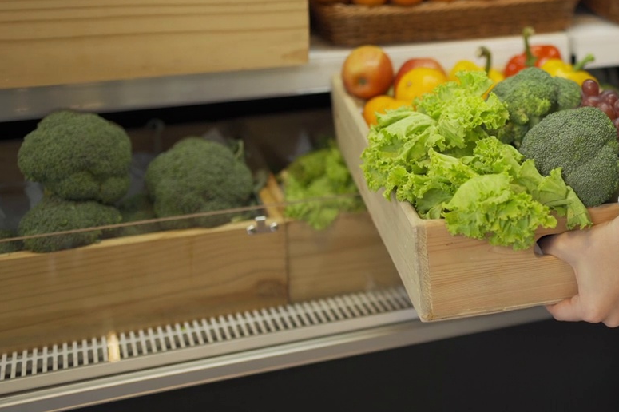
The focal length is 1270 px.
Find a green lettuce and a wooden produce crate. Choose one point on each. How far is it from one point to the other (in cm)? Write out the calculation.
Green lettuce: at (466, 168), depth ~ 134.9 cm
Wooden produce crate: at (470, 259), depth ~ 133.6 cm
Gap in the image plane ~ 9.5 cm
Depth gap = 134.9 - 133.6 = 1.3 cm
Total distance = sqrt(gap in the image plane**2 + depth gap**2) = sqrt(9.5**2 + 1.3**2) = 9.6 cm
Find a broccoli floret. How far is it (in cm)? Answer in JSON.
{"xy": [77, 156], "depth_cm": 155.0}
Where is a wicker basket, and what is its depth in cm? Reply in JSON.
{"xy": [446, 18], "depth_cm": 178.0}
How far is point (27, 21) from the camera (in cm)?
148.1
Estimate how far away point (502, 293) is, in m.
1.362
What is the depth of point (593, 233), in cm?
134.2
